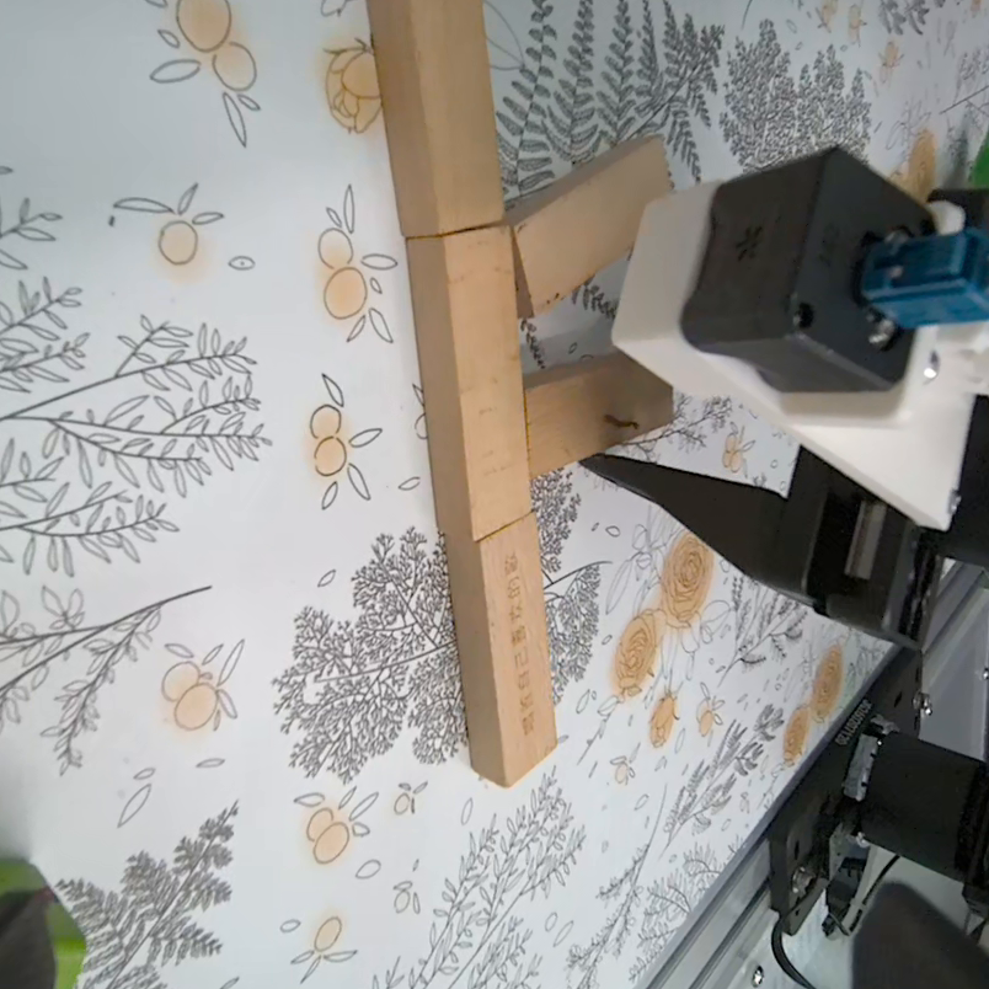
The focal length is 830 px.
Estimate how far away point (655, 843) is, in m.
0.341
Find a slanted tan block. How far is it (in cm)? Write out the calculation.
Position in the image: (571, 224)
Opposite edges: (561, 178), (609, 263)
Span in pixels = √((609 − 561)² + (263 − 178)²) = 98 px
Real span ≈ 2.8 cm
Depth = focal length × real span ÷ span in pixels = 830 × 2.8 ÷ 98 = 23.7 cm
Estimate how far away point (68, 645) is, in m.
0.163
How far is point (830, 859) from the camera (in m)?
0.453
